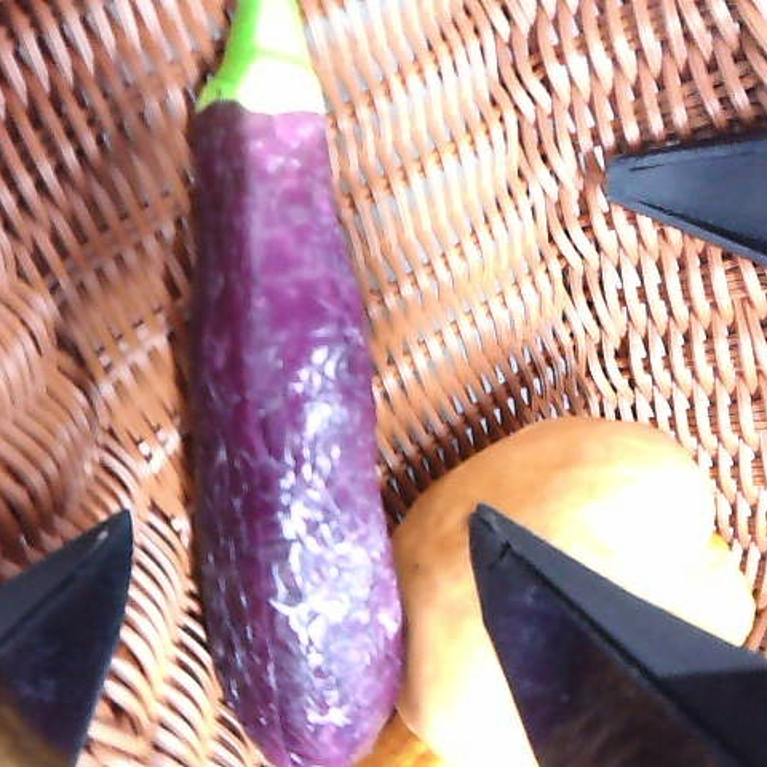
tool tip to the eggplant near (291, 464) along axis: 0.03 m
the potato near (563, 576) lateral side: right
